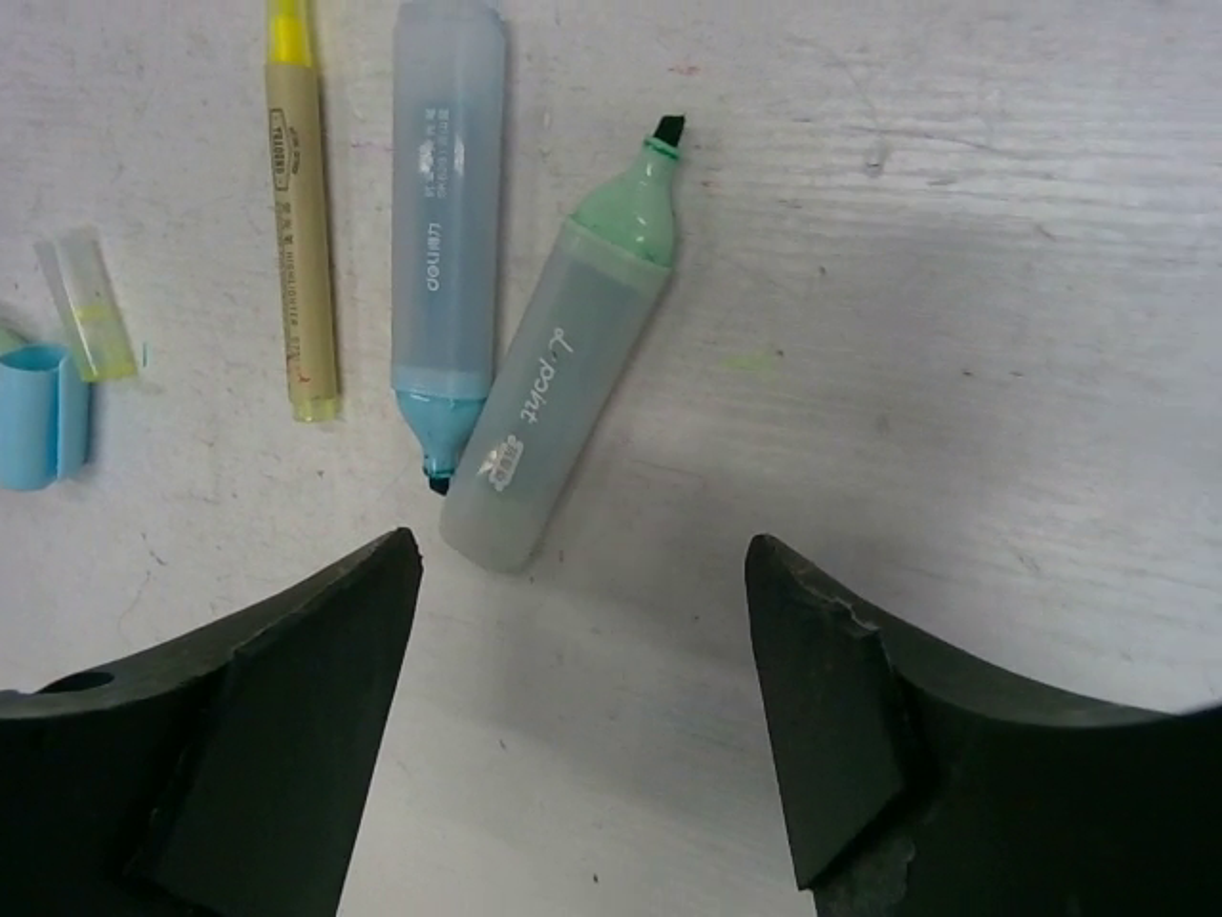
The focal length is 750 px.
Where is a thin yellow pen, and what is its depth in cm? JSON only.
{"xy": [294, 123], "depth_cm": 16.6}
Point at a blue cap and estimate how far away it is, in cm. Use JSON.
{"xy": [44, 392], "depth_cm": 20.6}
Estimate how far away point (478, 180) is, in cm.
15.2
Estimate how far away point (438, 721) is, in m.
0.204
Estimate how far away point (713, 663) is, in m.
0.171
